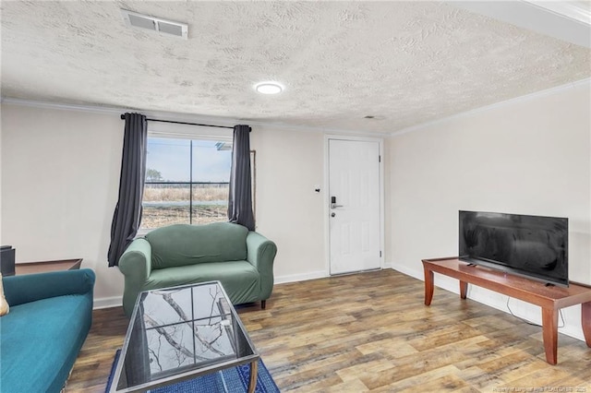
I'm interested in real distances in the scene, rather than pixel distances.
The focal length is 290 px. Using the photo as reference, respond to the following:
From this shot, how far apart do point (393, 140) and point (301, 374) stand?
12.0 ft

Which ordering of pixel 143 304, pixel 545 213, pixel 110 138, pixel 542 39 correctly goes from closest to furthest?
pixel 542 39, pixel 143 304, pixel 545 213, pixel 110 138

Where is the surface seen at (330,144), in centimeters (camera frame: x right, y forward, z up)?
(52, 427, 78)

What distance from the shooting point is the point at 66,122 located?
3.06 m

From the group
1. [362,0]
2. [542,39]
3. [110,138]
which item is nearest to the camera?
[362,0]

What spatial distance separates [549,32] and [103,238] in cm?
405

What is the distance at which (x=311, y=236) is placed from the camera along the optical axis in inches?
164

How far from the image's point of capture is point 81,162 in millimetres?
3121

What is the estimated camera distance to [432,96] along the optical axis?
277 centimetres

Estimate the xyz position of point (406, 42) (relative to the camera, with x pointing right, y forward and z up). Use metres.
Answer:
(0.69, 1.76, 0.95)

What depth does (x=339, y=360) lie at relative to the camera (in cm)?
215

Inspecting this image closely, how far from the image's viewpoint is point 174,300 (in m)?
2.25

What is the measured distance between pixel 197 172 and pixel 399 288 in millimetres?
3013

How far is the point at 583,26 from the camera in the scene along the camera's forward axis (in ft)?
4.48

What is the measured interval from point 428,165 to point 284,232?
218 cm

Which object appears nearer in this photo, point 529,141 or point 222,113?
point 529,141

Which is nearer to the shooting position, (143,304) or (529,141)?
(143,304)

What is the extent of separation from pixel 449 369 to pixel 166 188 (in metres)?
3.34

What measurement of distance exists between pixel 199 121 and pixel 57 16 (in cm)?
207

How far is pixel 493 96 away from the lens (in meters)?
2.77

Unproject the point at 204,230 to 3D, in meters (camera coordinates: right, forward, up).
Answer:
(-1.09, 3.41, -0.40)

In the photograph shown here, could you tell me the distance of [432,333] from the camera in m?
2.53

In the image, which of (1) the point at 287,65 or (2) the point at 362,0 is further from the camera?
(1) the point at 287,65
